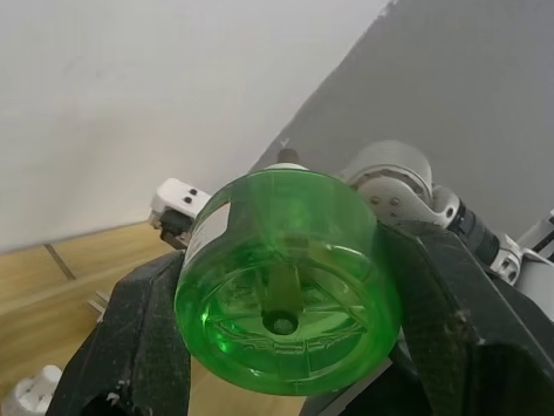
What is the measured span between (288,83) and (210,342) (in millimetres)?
610

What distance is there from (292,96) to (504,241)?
1.514 feet

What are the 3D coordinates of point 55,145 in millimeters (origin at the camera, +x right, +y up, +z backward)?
(-171, 48, -347)

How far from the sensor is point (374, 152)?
29.7 centimetres

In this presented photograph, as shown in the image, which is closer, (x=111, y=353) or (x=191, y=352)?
(x=111, y=353)

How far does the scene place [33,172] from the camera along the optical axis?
1.142 feet

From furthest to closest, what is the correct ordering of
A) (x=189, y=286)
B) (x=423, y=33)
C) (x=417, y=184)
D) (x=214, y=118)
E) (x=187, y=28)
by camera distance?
(x=423, y=33) → (x=214, y=118) → (x=187, y=28) → (x=417, y=184) → (x=189, y=286)

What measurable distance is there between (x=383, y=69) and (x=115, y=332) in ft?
2.279

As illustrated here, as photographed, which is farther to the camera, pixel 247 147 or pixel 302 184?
pixel 247 147

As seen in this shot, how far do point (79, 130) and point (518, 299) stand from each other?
354 mm

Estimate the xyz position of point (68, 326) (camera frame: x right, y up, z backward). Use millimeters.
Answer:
(-155, -88, -330)

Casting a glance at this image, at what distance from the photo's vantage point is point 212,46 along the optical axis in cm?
42.6

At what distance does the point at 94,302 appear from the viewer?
368 mm

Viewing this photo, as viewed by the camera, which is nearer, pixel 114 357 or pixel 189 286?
pixel 114 357

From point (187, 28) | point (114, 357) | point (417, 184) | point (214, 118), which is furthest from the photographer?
point (214, 118)

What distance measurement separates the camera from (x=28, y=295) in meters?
0.326

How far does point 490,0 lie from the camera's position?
2.124 feet

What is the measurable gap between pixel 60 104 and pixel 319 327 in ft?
0.973

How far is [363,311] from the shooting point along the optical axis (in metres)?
0.086

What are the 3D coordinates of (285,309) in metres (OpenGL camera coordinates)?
(0.002, -0.019, -0.084)

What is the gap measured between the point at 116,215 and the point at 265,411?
0.266 metres

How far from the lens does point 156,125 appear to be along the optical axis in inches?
17.78

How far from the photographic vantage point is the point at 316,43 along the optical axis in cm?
62.8
